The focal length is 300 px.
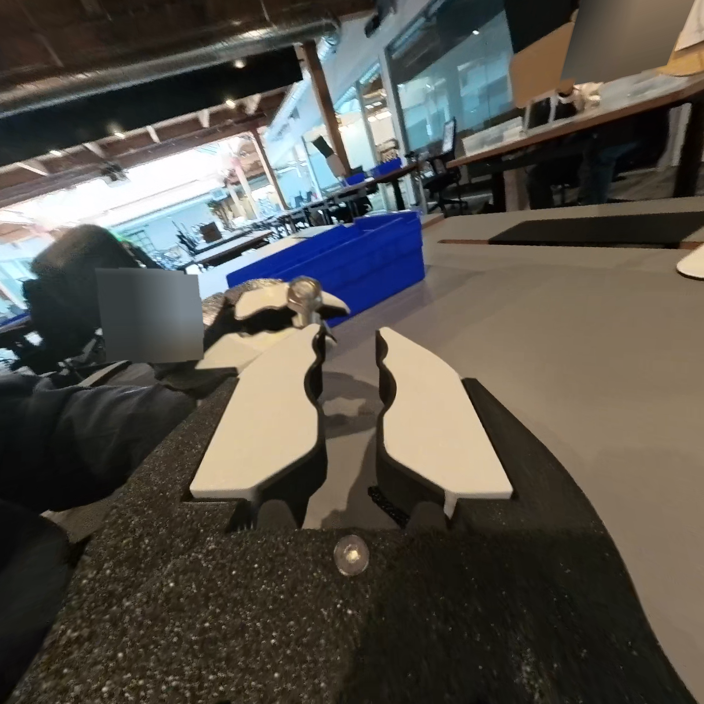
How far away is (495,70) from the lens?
12.143 ft

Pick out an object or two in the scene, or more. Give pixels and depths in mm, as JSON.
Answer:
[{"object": "blue bin", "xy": [343, 263], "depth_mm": 395}]

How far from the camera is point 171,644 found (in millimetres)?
40

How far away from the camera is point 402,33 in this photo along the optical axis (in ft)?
14.332

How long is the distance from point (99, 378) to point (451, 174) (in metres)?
4.241

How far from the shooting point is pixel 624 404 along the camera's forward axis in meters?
0.183

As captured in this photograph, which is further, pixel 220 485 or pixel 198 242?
pixel 198 242

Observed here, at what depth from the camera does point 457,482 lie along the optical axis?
0.064m

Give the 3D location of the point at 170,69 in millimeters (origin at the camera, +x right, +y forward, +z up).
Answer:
(-2207, 3595, 3435)

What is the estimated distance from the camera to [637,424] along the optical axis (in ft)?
0.560

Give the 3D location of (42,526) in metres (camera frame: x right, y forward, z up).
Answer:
(-0.238, 0.228, -0.135)

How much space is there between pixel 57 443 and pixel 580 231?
0.678 m

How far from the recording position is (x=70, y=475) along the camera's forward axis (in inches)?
11.01

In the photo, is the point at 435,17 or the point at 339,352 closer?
the point at 339,352

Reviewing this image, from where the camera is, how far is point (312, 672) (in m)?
0.037

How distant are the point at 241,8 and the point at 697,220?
218.32 inches

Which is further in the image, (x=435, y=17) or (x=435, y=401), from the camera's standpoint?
(x=435, y=17)

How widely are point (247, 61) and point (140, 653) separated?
6109 mm
